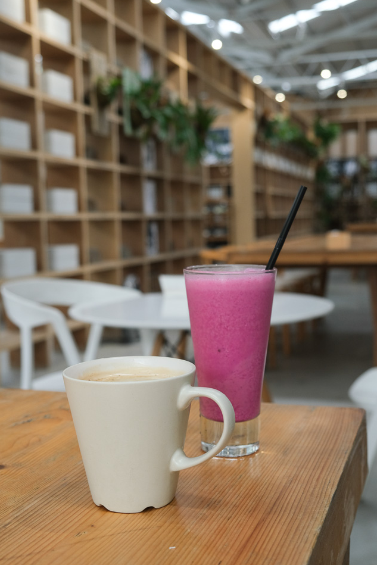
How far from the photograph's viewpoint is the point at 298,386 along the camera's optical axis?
3.24 metres

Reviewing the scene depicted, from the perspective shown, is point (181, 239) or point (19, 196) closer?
point (19, 196)

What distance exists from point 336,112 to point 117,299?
13.4 metres

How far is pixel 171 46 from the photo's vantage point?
5.54 metres

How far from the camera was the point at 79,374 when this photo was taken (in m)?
0.46

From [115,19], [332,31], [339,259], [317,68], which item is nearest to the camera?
[339,259]

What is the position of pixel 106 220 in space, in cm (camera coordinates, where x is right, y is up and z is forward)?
(-62, 47, 460)

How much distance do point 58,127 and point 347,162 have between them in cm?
1027

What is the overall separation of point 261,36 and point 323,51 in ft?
9.26

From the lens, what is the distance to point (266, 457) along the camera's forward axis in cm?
52

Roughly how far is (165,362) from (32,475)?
141 mm

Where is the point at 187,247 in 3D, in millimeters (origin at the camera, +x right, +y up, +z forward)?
(-11, 333, 5820)

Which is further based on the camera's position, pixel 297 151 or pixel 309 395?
pixel 297 151

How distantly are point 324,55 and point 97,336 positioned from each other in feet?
33.7

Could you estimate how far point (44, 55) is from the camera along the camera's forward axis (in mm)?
3977

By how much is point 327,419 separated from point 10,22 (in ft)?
10.9

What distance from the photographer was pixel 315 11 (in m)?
8.16

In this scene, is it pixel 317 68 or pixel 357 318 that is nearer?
pixel 357 318

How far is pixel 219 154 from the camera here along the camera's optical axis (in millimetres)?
5926

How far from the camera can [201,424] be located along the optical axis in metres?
0.53

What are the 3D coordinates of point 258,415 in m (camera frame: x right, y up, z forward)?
(0.06, -0.12, 0.53)

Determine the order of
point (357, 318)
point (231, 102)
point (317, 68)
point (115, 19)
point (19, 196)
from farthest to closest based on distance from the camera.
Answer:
point (317, 68)
point (231, 102)
point (357, 318)
point (115, 19)
point (19, 196)

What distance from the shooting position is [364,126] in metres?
13.2
